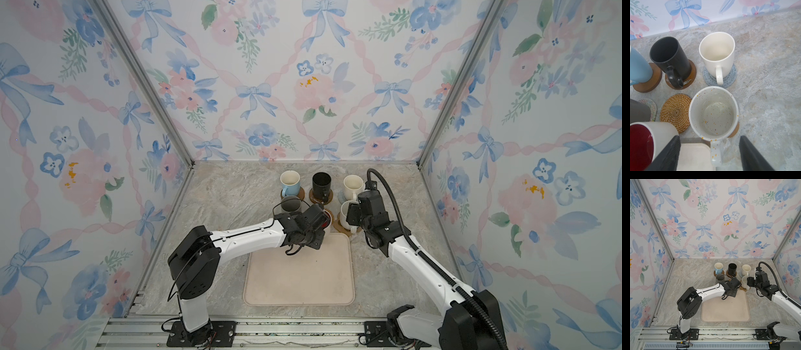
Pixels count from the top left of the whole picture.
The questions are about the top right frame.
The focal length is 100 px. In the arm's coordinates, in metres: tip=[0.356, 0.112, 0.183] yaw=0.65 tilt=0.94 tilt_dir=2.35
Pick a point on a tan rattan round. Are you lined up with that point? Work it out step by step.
Tan rattan round: pixel (675, 112)
Spot straight below the gripper: (716, 139)
Gap right in the image ≈ -0.129 m
Gap up in the image ≈ 0.065 m
Image right, in the arm's axes = (cos(yaw), sin(yaw)) = (cos(0.65), sin(0.65)) = (0.796, 0.605)
Image up, in the arm's axes = (-sin(yaw), cos(yaw)) = (-0.605, 0.796)
Move = gap right * image right + gap up * image up = -0.129 * (0.796, 0.605) + 0.065 * (-0.605, 0.796) = (-0.142, -0.026) m
New position = tip + move = (0.356, 0.112) + (-0.142, -0.026) = (0.214, 0.086) m
Distance to move = sqrt((-0.142)^2 + (-0.026)^2) = 0.144 m
Lined up (within 0.02 m)? 0.144 >= 0.02, so no
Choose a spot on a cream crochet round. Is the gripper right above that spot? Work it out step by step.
Cream crochet round: pixel (651, 106)
Spot straight below the gripper: (716, 139)
Gap right in the image ≈ -0.209 m
Gap up in the image ≈ 0.086 m
Image right, in the arm's axes = (cos(yaw), sin(yaw)) = (cos(0.65), sin(0.65)) = (0.796, 0.605)
Image up, in the arm's axes = (-sin(yaw), cos(yaw)) = (-0.605, 0.796)
Move = gap right * image right + gap up * image up = -0.209 * (0.796, 0.605) + 0.086 * (-0.605, 0.796) = (-0.218, -0.058) m
New position = tip + move = (0.356, 0.112) + (-0.218, -0.058) = (0.138, 0.054) m
Distance to move = sqrt((-0.218)^2 + (-0.058)^2) = 0.226 m
Lined up (within 0.02 m)? 0.226 >= 0.02, so no
